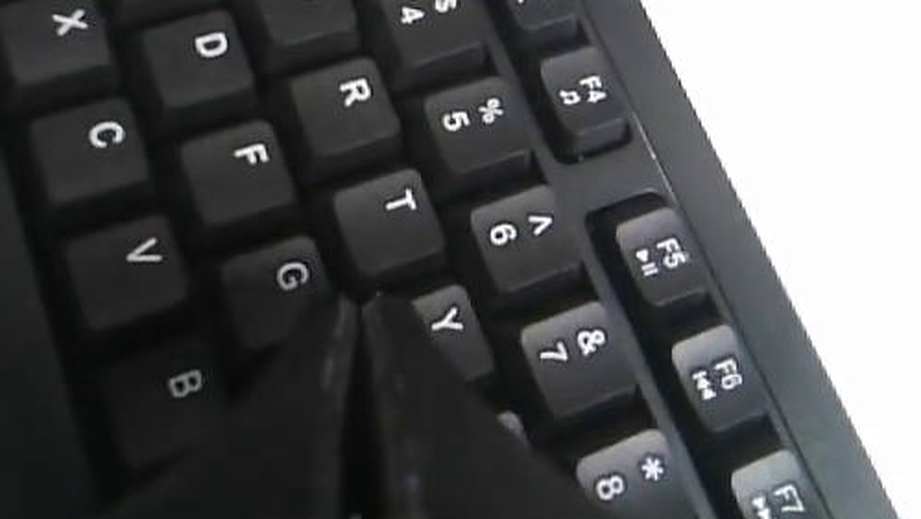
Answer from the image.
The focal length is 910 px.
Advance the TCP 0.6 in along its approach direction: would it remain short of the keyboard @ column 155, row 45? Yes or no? yes
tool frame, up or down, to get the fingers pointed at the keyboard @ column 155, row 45 In the gripper frame, the vertical direction toward the keyboard @ column 155, row 45 is up.
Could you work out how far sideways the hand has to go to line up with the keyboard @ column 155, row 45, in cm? Roughly 3.0 cm to the left for the keyboard @ column 155, row 45.
